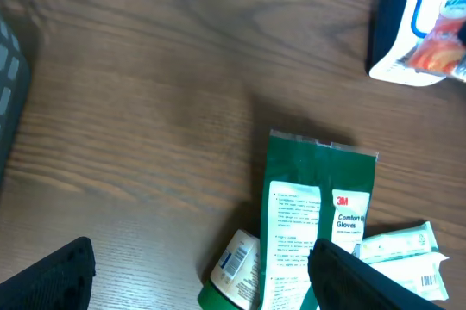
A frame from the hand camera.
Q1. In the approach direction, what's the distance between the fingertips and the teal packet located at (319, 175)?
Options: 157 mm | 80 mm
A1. 157 mm

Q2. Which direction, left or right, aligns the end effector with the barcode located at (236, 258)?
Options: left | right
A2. right

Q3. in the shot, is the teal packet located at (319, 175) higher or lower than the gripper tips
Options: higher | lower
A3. higher

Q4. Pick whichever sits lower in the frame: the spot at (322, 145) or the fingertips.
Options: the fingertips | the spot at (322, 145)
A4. the fingertips

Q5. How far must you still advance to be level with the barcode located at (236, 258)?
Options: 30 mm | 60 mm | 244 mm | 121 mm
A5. 121 mm

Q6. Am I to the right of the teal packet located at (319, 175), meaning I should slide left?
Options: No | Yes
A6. No

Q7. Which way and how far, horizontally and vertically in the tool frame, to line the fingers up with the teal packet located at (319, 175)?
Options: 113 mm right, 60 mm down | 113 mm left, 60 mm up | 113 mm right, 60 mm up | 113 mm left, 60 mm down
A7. 113 mm right, 60 mm down

